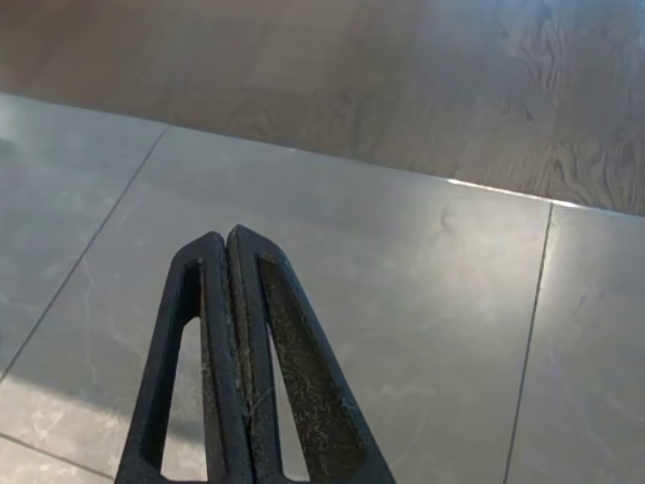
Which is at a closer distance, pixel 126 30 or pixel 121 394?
pixel 121 394

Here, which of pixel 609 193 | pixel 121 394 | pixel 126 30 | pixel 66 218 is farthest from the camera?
pixel 126 30

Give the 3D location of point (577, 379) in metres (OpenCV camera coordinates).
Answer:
(0.279, 0.157, 0.868)

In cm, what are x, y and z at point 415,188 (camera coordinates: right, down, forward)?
(12.4, -7.3, 106.6)

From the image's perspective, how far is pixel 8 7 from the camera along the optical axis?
136.7 centimetres

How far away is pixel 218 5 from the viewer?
1.382 m

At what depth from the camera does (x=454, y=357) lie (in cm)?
87.7

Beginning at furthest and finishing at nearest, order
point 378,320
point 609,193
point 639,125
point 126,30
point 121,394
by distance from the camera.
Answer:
point 126,30
point 639,125
point 609,193
point 378,320
point 121,394

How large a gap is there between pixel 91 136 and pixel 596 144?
757 mm

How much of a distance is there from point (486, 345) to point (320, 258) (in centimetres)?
23.1

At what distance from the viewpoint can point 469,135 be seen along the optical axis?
1.151 m

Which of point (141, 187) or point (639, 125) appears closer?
point (141, 187)

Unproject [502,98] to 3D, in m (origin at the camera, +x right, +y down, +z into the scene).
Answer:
(0.270, -0.221, 1.212)

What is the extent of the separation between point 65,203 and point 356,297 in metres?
0.445

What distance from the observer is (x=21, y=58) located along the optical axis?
1.254 meters

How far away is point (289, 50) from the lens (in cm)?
128.7

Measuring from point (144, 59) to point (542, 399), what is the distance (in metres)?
0.854

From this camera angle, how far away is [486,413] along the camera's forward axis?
2.724 feet

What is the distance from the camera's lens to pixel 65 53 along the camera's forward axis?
1.262m

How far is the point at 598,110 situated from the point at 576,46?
16.8 centimetres

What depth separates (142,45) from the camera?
1.288 metres

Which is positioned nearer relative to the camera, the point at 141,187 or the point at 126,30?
the point at 141,187

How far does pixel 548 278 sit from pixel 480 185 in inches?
7.10
